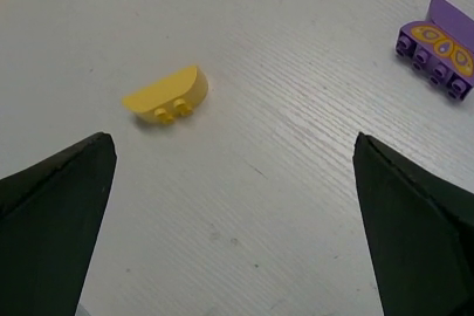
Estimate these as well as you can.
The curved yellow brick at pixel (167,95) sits 34.0 centimetres from the camera.
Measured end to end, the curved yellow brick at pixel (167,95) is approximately 6.0 centimetres.
